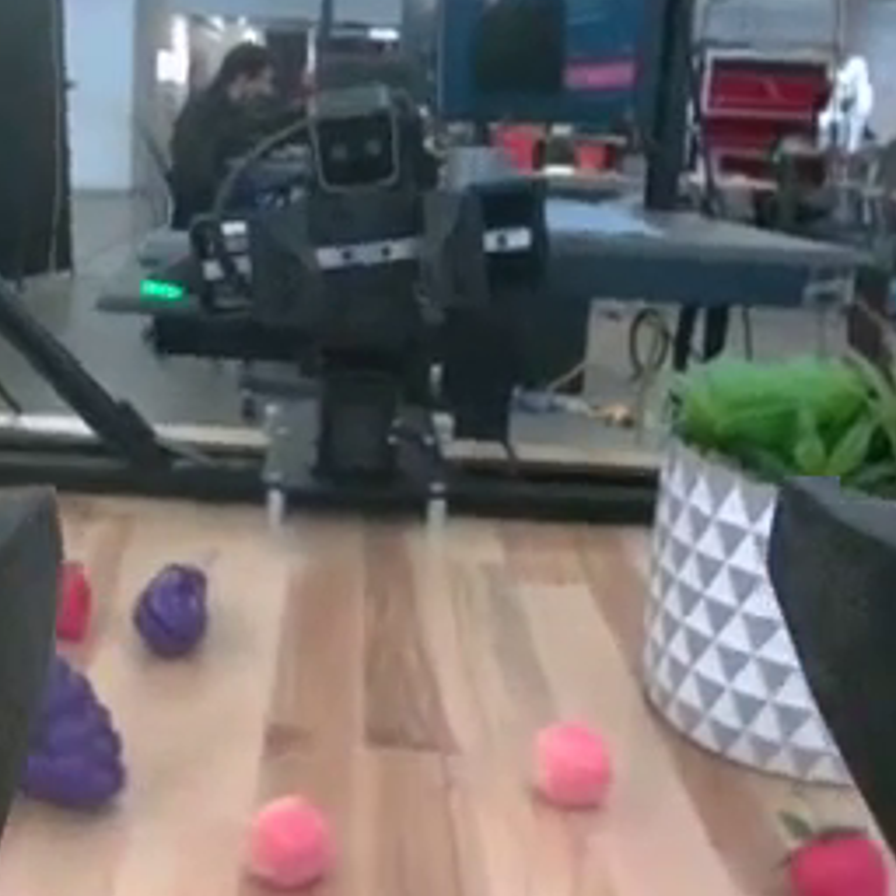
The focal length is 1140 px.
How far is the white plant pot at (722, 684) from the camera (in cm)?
48.1
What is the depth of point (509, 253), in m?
0.606
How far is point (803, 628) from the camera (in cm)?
10.2
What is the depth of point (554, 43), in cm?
120.5
